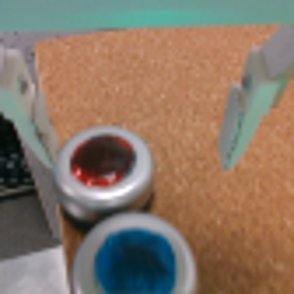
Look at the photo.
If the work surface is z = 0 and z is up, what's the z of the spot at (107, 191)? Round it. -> approximately 4 cm
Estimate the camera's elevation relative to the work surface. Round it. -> approximately 23 cm
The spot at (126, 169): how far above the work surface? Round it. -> approximately 4 cm
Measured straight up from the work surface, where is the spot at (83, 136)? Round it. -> approximately 4 cm
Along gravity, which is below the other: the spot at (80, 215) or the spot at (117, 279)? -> the spot at (80, 215)
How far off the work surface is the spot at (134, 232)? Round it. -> approximately 4 cm
